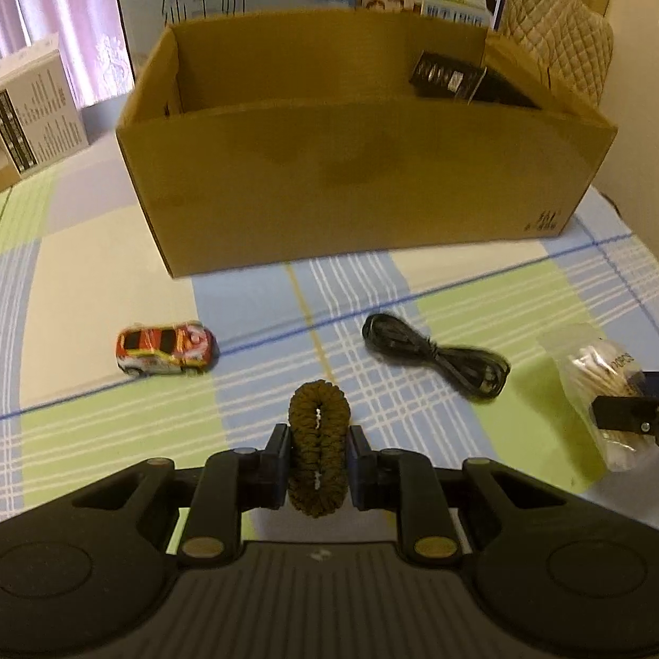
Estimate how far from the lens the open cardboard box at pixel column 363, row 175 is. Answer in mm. 220 mm.
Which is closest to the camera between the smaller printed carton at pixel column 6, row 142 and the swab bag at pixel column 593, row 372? The swab bag.
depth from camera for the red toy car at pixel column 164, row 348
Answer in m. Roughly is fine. 0.22 m.
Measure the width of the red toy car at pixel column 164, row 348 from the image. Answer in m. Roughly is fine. 0.03 m.
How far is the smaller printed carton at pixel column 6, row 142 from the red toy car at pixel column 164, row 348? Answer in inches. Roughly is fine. 13 in.
